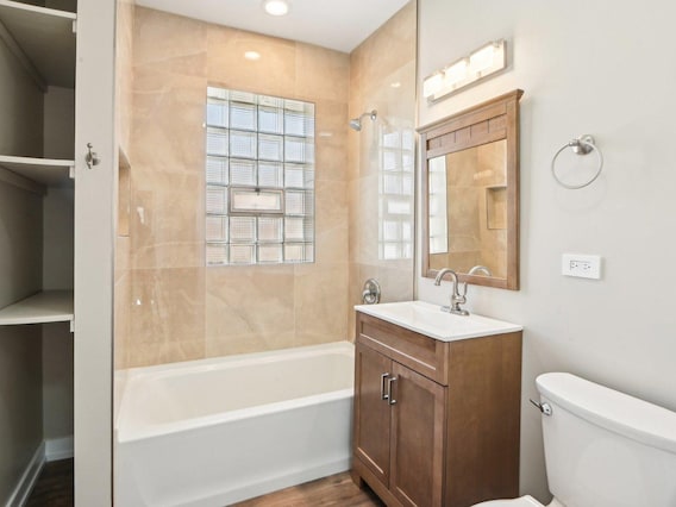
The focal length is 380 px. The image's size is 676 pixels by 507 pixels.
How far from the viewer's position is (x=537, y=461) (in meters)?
1.61

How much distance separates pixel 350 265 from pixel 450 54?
161cm

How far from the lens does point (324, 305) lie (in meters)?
3.03

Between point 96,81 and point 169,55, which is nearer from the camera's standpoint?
point 96,81

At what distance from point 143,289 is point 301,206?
4.12 feet

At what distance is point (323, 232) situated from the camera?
118 inches

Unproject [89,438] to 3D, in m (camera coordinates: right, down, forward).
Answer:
(-0.96, 0.72, 1.45)

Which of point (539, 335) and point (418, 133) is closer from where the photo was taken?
point (539, 335)

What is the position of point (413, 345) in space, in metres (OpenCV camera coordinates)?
(0.32, 0.40, 1.66)

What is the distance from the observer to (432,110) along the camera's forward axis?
7.42 feet

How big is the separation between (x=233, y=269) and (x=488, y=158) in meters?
1.77

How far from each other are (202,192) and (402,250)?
1401 millimetres

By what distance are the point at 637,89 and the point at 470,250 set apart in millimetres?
900

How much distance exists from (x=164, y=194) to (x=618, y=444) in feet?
8.25

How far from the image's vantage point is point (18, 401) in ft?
5.86

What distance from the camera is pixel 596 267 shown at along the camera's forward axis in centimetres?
143

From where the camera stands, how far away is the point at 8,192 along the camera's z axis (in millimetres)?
1615

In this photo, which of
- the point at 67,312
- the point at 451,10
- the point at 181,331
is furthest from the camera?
the point at 181,331

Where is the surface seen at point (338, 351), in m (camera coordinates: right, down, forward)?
(0.00, 0.76, 2.97)

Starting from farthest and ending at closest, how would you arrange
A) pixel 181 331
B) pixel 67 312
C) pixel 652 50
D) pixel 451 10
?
1. pixel 181 331
2. pixel 451 10
3. pixel 67 312
4. pixel 652 50

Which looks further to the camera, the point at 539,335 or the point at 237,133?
the point at 237,133

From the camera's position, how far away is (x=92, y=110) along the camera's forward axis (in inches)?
56.3

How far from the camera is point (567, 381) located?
4.47 feet
